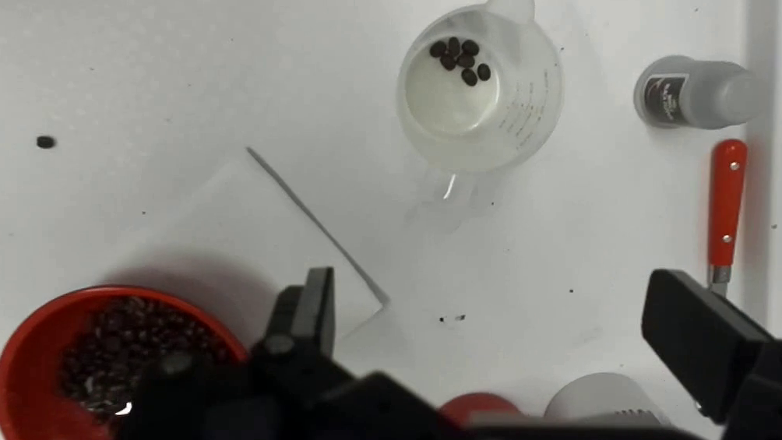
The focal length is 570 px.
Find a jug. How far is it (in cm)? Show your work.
Position in the image: (530, 119)
Edge pixels: (402, 128), (557, 50)
Span in the image = √((557 - 402)² + (128 - 50)²) = 174 px
Physical span ≈ 10.3 cm
Distance from the camera = focal length × physical span / span in the image = 570 × 10.3 / 174 = 33.7 cm
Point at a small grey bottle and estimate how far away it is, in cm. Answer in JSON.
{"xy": [706, 94], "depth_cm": 30.1}
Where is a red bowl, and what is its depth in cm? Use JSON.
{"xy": [19, 388], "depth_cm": 35.0}
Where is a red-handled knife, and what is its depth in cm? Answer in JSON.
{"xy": [728, 189], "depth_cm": 37.3}
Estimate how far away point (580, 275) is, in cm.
39.9
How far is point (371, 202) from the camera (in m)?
0.376
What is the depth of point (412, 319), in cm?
40.3
